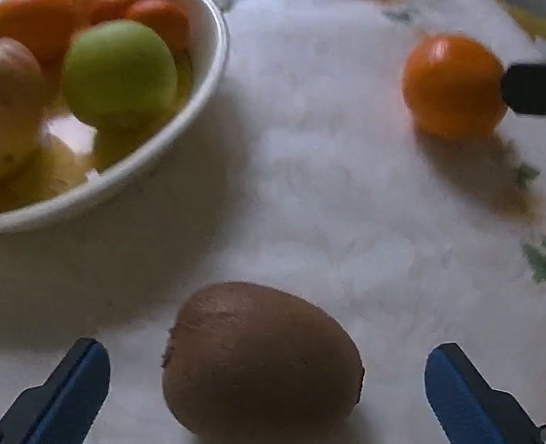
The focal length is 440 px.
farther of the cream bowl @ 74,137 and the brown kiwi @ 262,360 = the cream bowl
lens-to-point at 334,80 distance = 24 centimetres
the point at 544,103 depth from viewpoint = 12 centimetres
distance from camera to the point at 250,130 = 21 centimetres
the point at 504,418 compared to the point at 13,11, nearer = the point at 504,418
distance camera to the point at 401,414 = 15 centimetres
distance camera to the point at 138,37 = 17 centimetres
